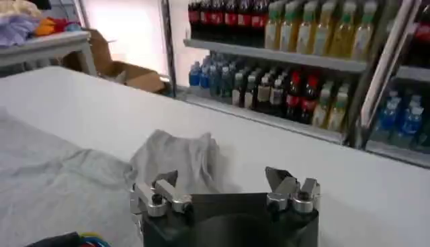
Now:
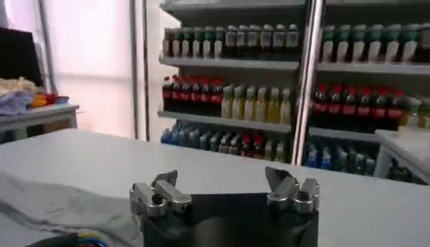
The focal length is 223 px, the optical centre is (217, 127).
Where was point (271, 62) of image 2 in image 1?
out of view
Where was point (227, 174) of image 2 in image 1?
[248, 176]
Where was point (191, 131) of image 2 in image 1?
[226, 65]
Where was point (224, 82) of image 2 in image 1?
out of view
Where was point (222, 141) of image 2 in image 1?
[263, 81]
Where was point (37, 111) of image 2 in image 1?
[39, 41]
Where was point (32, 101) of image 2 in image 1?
[35, 28]
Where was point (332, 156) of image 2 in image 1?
[425, 110]
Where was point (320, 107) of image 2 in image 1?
[428, 32]
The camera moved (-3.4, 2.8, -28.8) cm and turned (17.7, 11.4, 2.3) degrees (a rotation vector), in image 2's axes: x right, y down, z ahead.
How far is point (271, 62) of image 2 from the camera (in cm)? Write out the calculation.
Same point in image 1: out of view, so can't triangulate
Depth ≈ 126.7 cm
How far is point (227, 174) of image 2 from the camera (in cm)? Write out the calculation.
Same point in image 1: (248, 176)
Lens distortion: small
With the camera's turn undone = (248, 176) rotated by (-17.7, -11.4, -2.3) degrees = (208, 255)
Disparity in y = 255 - 174 = 81 px
Pixels from centre = 255 - 127 = 128 px
Depth = (focal length × move down - pixels from centre × move ahead) / disparity = (223 × 2.8 - 128 × (-28.8)) / 81 = (624.4 - (-3686.4)) / 81 = 4310.8 / 81 = 53.2 cm
